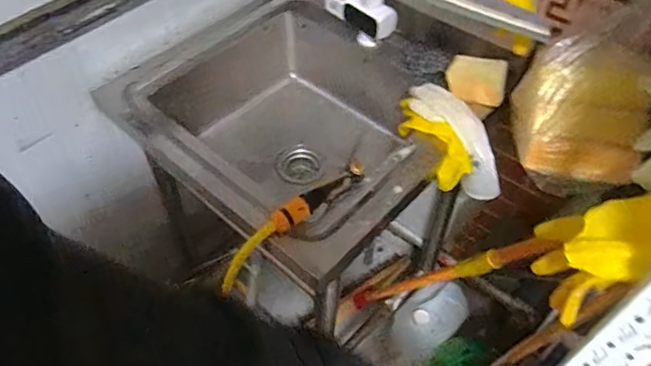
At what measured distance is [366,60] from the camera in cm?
114.7

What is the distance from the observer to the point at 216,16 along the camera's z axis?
44.33 inches

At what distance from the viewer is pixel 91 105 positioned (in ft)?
3.271

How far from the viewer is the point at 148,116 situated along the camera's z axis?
970 mm

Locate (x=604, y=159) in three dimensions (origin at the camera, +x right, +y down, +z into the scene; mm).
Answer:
(403, -34, 751)

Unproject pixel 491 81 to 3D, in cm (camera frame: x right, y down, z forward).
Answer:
(30.9, -18.9, 96.1)

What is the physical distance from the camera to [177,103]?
111.3 centimetres

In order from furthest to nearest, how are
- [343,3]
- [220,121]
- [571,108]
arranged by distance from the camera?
[220,121] → [343,3] → [571,108]

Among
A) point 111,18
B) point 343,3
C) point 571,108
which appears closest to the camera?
point 571,108

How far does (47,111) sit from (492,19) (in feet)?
2.630

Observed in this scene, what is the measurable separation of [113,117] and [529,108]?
781 millimetres

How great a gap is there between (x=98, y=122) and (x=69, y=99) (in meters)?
0.079

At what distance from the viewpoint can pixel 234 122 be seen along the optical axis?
49.25 inches

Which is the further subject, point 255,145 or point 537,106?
point 255,145

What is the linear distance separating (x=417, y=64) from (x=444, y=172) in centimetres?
26.7

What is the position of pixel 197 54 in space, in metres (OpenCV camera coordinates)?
(-0.271, -0.272, 1.075)

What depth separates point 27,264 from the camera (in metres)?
0.184

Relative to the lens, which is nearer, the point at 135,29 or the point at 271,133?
the point at 135,29

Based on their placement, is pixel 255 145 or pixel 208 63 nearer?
pixel 208 63

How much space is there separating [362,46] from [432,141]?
0.308 metres

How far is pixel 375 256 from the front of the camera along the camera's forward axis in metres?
1.653

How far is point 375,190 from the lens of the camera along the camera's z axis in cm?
82.5

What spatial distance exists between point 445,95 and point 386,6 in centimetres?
22.7
